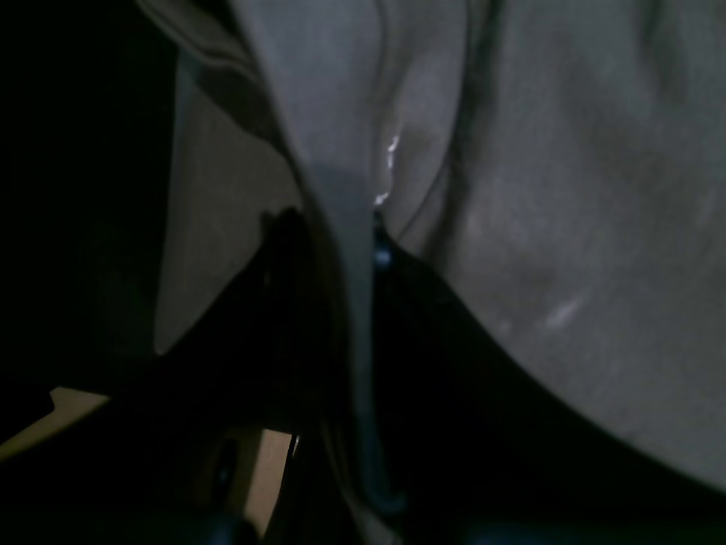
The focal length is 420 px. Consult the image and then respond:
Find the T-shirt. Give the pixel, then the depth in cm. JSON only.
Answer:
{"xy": [571, 227], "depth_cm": 14.5}

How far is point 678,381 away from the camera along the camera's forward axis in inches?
6.24

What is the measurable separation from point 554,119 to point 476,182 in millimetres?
31

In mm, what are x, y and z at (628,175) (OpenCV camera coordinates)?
(87, -32, 141)

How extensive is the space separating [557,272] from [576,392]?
0.155 feet

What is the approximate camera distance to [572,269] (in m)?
0.149

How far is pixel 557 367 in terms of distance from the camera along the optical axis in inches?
6.17

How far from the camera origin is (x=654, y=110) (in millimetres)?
135

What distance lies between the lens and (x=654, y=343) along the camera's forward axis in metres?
0.156

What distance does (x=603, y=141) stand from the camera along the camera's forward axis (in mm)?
138

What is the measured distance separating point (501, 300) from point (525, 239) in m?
0.023

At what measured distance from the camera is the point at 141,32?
13.8 centimetres

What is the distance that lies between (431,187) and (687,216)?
8.6 cm

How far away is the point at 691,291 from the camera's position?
0.150 metres

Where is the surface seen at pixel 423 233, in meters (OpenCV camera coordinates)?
(0.020, -0.013, 0.143)
